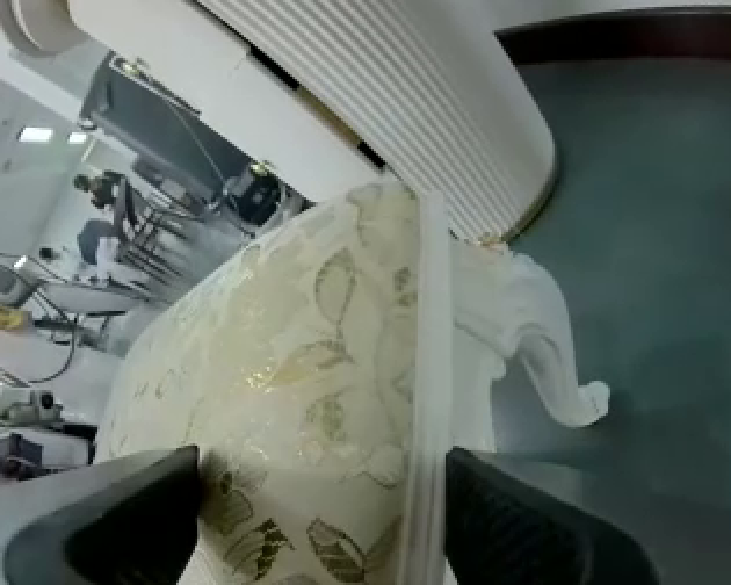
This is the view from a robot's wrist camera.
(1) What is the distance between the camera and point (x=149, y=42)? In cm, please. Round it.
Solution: about 31 centimetres
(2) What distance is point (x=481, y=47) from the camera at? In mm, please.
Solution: about 415 millimetres
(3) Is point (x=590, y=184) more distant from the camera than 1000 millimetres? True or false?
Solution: false
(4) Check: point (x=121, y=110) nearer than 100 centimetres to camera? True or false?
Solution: false
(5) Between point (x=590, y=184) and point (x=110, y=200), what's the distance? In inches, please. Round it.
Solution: about 137 inches
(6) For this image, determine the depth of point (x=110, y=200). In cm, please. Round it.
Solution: about 264 centimetres
